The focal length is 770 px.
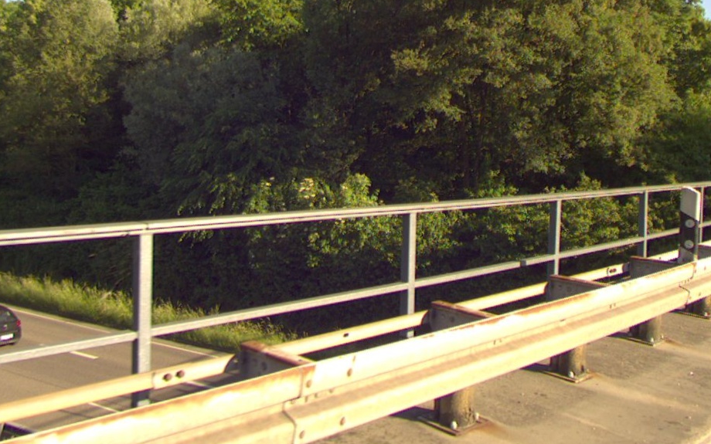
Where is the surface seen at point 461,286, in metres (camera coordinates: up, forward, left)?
(-2.24, 28.99, -3.79)

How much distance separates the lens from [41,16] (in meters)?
44.7

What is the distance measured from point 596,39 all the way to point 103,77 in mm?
32443

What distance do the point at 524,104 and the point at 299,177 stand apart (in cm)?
1002

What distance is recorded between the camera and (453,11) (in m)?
29.9

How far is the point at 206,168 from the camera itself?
32571 millimetres

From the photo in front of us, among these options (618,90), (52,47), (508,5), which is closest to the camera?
(508,5)

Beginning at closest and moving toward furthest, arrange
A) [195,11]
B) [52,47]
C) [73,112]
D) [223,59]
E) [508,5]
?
[508,5], [223,59], [73,112], [52,47], [195,11]

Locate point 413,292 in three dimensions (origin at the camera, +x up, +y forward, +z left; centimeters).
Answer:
(-252, 2990, -210)

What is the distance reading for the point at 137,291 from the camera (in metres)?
36.2

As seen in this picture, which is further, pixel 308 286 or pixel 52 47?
pixel 52 47

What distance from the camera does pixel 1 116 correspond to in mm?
39978

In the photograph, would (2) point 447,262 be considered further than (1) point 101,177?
No

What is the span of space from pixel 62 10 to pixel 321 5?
19.6 m

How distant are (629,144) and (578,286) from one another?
7.81m

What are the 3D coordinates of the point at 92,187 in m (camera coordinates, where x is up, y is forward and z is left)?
(1.73, 39.98, 14.13)

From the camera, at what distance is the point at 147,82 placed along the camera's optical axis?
1502 inches

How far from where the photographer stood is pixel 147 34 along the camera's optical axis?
47.7 metres

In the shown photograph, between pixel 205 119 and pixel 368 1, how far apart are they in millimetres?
9938

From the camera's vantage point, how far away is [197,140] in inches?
1315

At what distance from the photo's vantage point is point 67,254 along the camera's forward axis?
126ft

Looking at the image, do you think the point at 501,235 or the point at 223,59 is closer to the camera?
the point at 501,235

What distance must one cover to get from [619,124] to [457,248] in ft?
26.0
